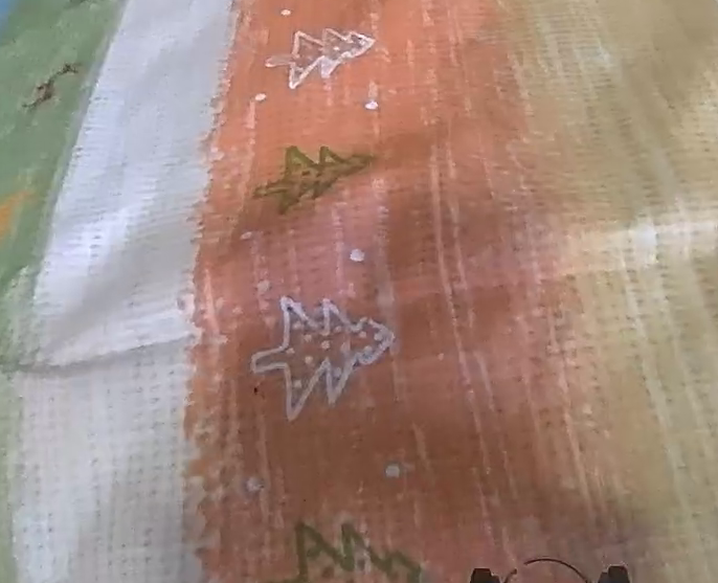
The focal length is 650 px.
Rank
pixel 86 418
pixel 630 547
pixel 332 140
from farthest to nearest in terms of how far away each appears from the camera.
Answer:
1. pixel 332 140
2. pixel 86 418
3. pixel 630 547

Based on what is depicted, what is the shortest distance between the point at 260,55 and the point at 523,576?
8.69 inches

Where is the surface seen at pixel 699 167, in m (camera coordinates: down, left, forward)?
(-0.044, -0.105, 0.184)

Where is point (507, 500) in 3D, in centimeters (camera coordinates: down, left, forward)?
(5.2, -3.6, 15.0)

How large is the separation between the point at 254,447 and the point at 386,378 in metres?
0.041

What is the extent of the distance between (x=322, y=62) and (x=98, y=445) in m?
0.160

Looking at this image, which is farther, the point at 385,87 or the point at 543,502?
the point at 385,87

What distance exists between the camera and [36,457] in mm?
182

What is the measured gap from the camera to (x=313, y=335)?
18.5 cm

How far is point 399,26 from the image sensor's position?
251mm

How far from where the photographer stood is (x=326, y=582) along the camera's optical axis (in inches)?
5.83

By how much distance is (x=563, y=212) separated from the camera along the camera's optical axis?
7.32 inches

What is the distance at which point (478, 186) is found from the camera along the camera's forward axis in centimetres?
19.8

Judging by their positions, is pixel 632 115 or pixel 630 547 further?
pixel 632 115

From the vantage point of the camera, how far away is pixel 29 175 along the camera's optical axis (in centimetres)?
25.5

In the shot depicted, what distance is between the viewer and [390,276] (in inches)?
7.44

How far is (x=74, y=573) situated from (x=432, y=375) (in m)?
0.119

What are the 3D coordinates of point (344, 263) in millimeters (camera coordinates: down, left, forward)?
(-9, 4, 195)

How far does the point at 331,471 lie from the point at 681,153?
0.482 ft

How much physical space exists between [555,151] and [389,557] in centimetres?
13.4

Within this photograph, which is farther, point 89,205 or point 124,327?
point 89,205

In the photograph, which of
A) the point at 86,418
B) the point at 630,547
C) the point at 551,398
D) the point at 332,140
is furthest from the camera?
the point at 332,140

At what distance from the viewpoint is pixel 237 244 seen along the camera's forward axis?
0.678ft
